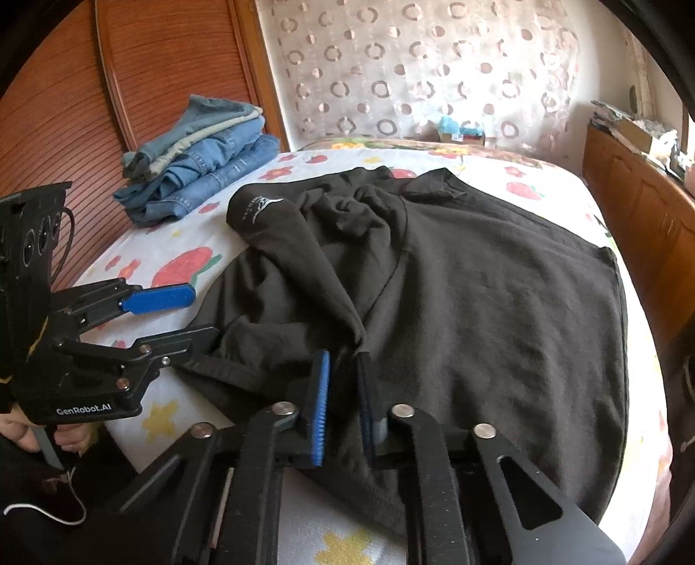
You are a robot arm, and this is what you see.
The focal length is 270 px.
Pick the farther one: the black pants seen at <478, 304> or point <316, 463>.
black pants seen at <478, 304>
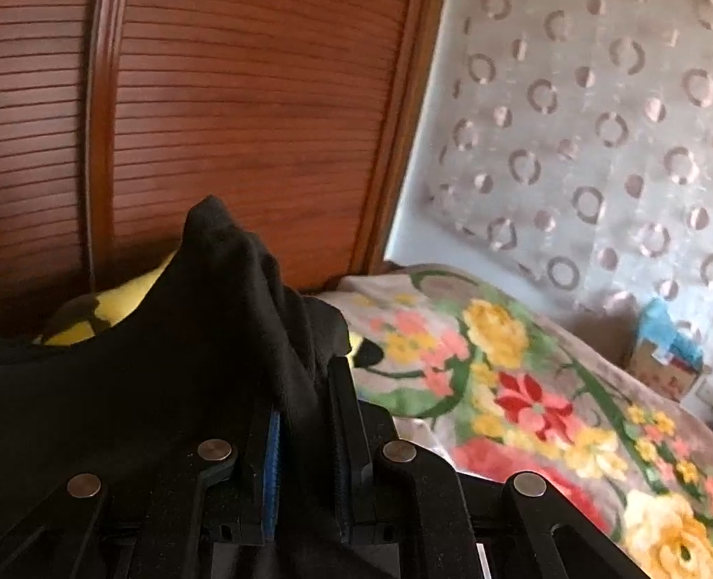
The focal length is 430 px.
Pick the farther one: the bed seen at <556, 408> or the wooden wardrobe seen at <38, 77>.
bed
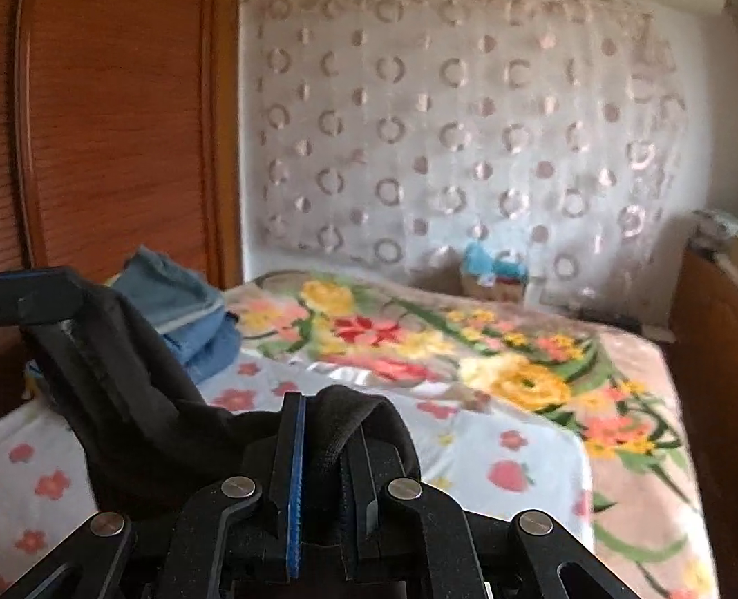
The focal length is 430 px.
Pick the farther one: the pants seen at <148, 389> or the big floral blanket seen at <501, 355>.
big floral blanket
